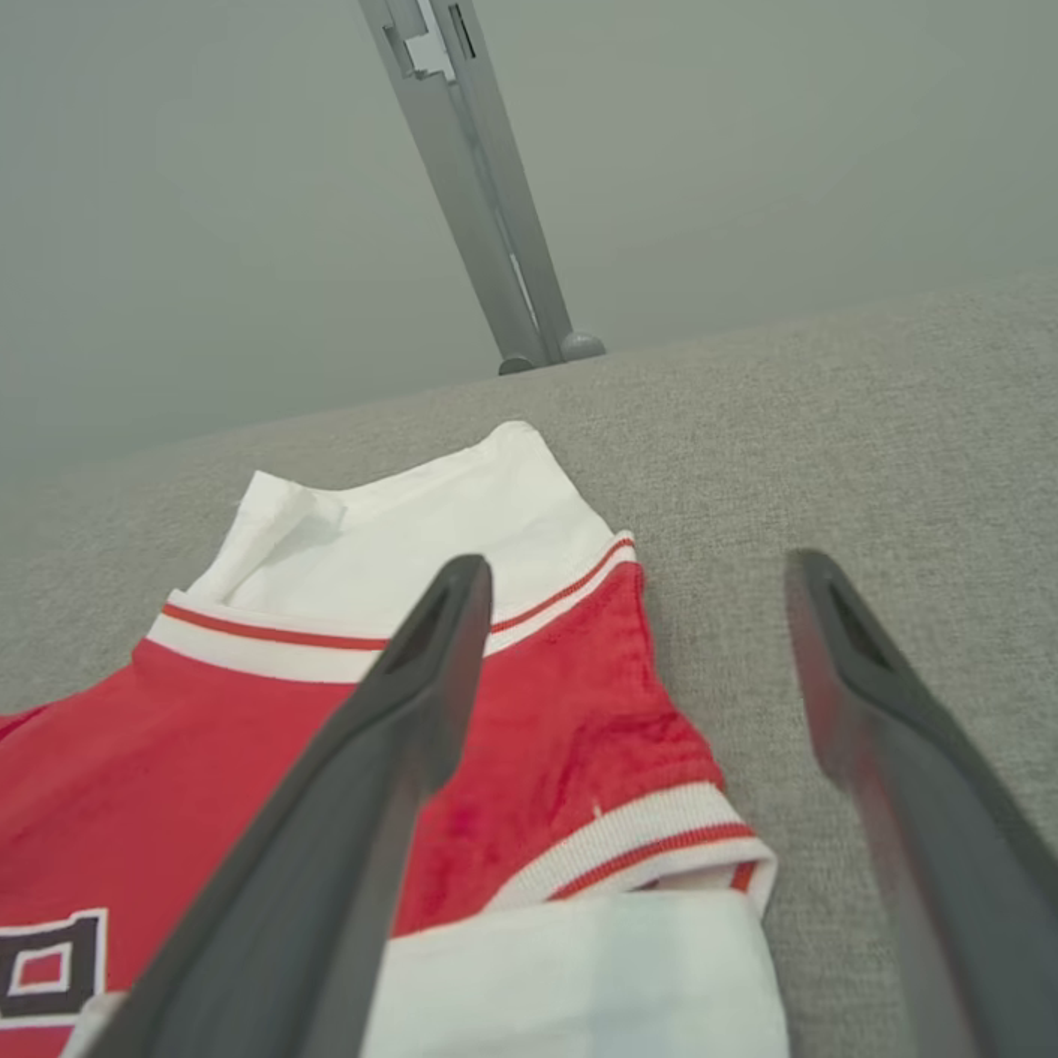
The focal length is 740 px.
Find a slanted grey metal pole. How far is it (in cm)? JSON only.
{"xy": [427, 36], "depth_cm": 53.1}
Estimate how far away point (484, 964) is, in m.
0.13
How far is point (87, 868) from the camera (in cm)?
18.2
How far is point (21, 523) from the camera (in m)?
0.37
